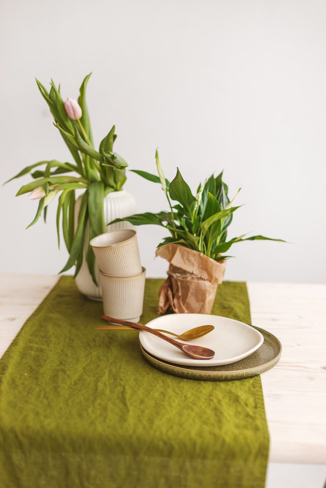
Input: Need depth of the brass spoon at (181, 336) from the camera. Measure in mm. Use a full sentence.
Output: The z-distance from the camera to the brass spoon at (181, 336) is 1117 millimetres.
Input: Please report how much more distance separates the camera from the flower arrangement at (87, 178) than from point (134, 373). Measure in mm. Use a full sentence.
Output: Subtracting the depth of point (134, 373) from that of the flower arrangement at (87, 178) gives 287 millimetres.
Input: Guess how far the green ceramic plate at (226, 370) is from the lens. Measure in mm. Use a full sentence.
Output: Looking through the camera, the green ceramic plate at (226, 370) is about 1032 millimetres away.
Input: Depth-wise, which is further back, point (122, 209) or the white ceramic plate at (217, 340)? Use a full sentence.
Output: Out of point (122, 209) and the white ceramic plate at (217, 340), the one further from the camera is point (122, 209).
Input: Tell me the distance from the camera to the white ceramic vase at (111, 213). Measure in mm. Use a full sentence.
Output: The white ceramic vase at (111, 213) appears at a camera distance of 1296 millimetres.
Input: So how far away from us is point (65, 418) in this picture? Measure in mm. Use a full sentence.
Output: Seen from the camera, point (65, 418) lies at a depth of 934 millimetres.
